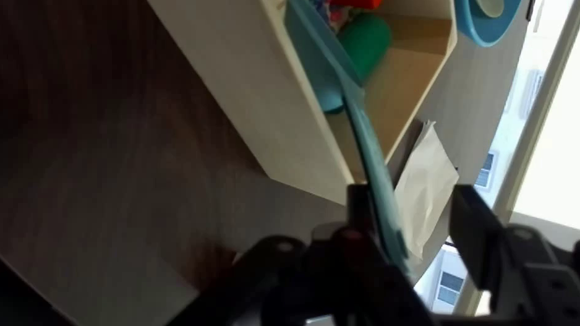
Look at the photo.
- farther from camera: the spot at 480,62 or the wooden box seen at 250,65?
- the spot at 480,62
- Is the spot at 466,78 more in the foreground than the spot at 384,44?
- no
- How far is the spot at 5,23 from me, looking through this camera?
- approximately 14.6cm
